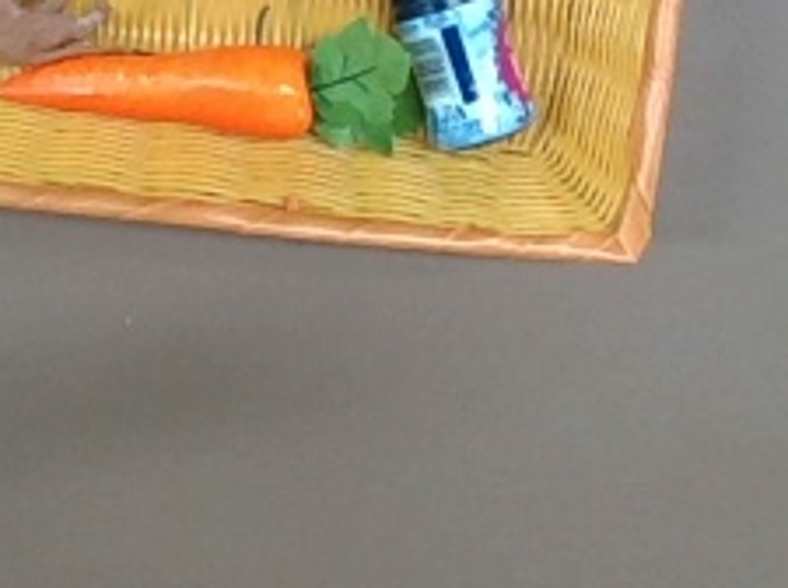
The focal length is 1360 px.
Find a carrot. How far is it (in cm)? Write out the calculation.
Position in the image: (239, 85)
Endpoints: (1, 91), (309, 91)
Apparent size = 309 - 1 = 308 px
Real size ~ 14.0 cm
Distance from the camera = focal length * real size / apparent size = 1360 * 14.0 / 308 = 61.8 cm
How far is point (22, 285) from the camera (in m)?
0.633
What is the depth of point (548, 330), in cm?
64.0
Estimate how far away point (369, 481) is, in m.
0.647
